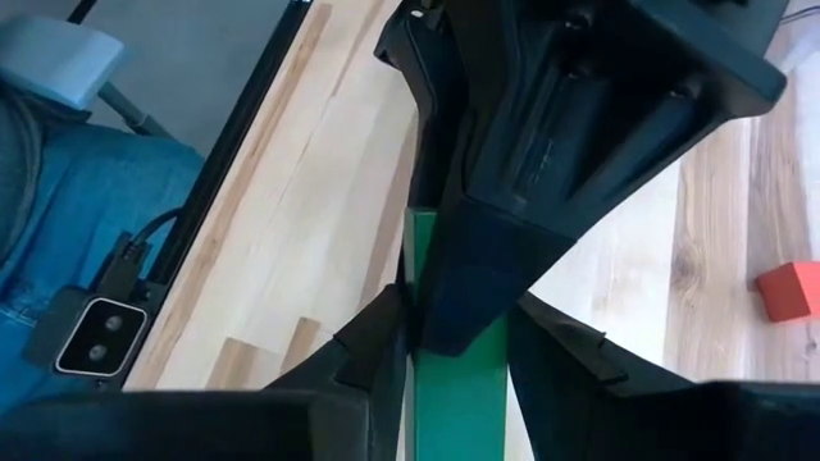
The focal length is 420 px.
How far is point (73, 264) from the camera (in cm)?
48.5
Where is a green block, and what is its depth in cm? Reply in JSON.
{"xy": [456, 404], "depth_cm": 9.6}
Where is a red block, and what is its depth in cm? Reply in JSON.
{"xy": [789, 283], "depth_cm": 22.8}
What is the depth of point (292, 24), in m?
0.368
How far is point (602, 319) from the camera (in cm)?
25.4
